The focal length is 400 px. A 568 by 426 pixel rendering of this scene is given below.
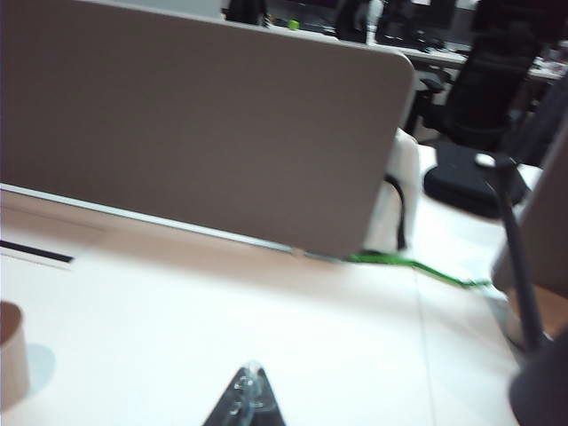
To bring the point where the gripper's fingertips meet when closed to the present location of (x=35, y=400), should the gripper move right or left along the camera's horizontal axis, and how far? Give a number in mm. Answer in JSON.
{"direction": "left", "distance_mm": 248}

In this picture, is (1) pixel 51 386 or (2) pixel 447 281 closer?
(1) pixel 51 386

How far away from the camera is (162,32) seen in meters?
0.533

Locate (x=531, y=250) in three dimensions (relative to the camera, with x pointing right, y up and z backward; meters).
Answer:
(0.358, -0.058, -0.600)

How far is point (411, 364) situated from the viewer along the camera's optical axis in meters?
0.521

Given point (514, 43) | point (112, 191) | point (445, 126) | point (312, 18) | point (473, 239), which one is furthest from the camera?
point (312, 18)

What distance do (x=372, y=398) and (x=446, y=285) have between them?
283 mm

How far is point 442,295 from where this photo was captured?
0.654 meters

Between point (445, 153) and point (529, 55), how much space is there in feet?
6.768

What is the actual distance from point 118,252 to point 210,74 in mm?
307

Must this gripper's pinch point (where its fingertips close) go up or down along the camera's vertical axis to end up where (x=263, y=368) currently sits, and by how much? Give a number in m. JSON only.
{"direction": "down", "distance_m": 0.147}

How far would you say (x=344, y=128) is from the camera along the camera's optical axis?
55.4cm

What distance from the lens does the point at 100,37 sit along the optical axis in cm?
55.2

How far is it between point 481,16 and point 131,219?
9.522ft

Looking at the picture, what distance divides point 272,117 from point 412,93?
0.189 metres

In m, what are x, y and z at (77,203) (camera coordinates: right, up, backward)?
(-0.382, 0.015, -0.732)

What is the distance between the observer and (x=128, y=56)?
55.8 cm

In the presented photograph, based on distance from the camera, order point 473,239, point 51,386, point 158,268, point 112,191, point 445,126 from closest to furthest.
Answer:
point 51,386 → point 158,268 → point 112,191 → point 473,239 → point 445,126

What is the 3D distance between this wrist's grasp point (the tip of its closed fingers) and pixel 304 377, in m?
0.417

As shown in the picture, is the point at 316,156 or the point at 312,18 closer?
the point at 316,156

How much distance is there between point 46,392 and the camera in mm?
419

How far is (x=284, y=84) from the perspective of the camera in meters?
0.538

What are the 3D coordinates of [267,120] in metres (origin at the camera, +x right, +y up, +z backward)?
(-0.030, 0.129, -0.568)

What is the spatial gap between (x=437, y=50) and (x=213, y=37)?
3762mm

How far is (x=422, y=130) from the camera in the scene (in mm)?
3413

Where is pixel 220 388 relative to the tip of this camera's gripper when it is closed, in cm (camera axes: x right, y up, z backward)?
(-6.8, -16.0, -35.7)
